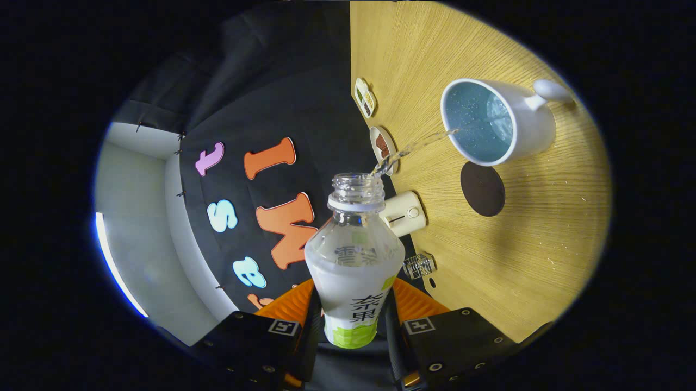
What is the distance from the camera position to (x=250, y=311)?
846 mm

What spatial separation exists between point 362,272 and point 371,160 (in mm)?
741

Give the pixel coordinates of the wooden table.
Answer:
(522, 239)

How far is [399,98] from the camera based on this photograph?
33.1cm

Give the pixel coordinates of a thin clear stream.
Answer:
[415, 147]

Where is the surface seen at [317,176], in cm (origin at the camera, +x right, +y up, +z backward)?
(-15.9, 13.8, -79.0)

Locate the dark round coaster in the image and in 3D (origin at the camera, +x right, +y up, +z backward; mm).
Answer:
(483,189), at (198, 23, -218)

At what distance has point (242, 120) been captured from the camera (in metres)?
0.818

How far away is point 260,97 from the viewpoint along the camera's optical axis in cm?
80.1

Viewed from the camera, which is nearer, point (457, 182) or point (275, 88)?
point (457, 182)

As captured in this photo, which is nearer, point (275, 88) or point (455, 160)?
point (455, 160)

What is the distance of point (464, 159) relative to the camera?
9.41 inches

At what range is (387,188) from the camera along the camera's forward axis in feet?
2.467

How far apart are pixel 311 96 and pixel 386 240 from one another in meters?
1.002

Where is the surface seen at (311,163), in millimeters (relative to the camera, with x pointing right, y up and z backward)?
(-190, 210, -793)

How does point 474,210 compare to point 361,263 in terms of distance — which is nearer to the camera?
point 361,263

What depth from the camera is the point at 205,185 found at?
0.846 meters

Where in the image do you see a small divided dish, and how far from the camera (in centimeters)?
(366, 97), 50.5 centimeters

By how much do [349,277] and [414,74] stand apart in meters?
0.353

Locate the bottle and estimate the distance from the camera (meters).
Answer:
[354,260], 0.084 meters

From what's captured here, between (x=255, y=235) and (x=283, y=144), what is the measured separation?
55.5 cm

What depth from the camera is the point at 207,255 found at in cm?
85.7

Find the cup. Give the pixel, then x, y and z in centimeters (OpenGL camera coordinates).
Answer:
(492, 120), at (15.3, 10.3, -12.9)
